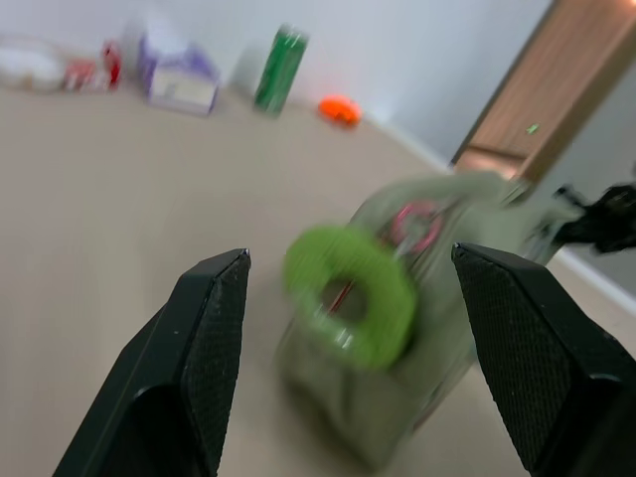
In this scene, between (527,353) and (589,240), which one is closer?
(527,353)

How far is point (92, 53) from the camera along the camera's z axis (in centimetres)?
58.9

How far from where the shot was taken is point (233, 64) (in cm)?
73.5

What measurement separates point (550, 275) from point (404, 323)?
4.51 inches

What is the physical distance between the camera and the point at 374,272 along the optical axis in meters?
0.190

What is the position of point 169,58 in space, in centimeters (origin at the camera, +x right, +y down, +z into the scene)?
(-21.8, -26.2, 56.1)

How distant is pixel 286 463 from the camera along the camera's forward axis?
21.1cm

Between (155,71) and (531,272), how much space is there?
0.587m

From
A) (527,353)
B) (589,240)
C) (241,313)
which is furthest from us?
(589,240)

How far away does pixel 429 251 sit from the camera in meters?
0.203

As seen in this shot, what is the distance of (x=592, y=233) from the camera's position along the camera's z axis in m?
0.353

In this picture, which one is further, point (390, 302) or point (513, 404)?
point (390, 302)

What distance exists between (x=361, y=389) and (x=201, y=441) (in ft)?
0.547

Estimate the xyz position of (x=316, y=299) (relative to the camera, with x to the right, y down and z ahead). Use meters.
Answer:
(-0.001, 0.030, 0.188)

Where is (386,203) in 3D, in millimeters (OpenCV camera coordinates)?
(39, -20, 226)

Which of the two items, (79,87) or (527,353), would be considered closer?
(527,353)

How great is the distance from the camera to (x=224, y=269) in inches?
3.31

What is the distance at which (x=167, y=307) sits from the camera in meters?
0.070

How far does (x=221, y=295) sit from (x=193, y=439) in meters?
0.027

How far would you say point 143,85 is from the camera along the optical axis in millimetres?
628

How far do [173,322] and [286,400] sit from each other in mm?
199

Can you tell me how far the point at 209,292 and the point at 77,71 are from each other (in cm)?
60.2

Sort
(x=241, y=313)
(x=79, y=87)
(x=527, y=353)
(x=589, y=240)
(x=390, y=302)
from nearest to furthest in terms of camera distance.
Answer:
(x=527, y=353), (x=241, y=313), (x=390, y=302), (x=589, y=240), (x=79, y=87)
